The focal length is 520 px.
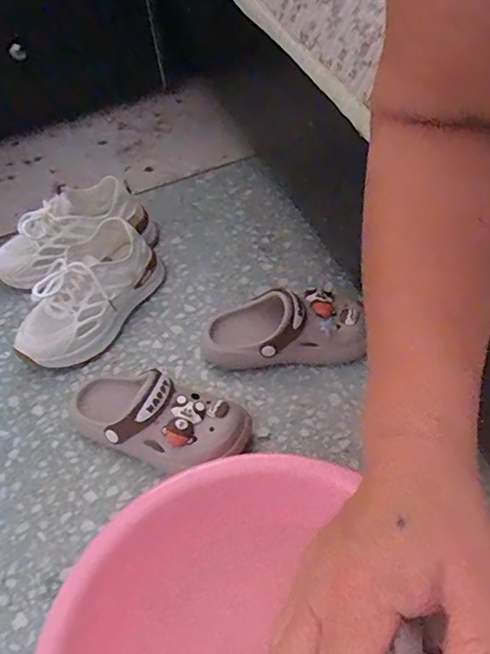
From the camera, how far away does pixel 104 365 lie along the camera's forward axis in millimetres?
676

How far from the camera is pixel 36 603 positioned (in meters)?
0.496

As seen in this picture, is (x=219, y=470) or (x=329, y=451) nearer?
(x=219, y=470)

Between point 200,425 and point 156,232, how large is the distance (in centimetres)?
37.3

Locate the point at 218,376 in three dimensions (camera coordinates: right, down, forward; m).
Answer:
(-0.033, 0.064, 0.649)

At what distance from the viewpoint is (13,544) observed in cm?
53.7

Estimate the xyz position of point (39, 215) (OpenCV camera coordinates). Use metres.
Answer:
(-0.276, -0.148, 0.719)

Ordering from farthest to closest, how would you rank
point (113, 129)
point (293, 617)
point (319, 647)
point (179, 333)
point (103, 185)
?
point (113, 129) → point (103, 185) → point (179, 333) → point (293, 617) → point (319, 647)

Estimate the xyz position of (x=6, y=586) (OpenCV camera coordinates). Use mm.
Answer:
(-238, 261, 509)

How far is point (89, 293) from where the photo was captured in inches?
26.36

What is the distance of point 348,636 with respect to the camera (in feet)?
0.568

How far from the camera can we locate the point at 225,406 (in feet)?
1.813

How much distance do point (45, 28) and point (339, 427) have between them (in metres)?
0.996

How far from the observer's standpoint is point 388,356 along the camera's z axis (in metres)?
0.263

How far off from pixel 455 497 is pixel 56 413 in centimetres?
54.2

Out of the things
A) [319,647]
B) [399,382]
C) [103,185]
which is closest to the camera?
[319,647]

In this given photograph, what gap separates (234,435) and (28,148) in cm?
75.3

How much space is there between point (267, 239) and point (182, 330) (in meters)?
0.201

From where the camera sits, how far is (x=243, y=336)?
626 mm

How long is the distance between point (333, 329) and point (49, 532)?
385 mm

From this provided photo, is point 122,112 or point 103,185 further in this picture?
point 122,112

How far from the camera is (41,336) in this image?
64.6cm

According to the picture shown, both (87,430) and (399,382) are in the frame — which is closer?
(399,382)
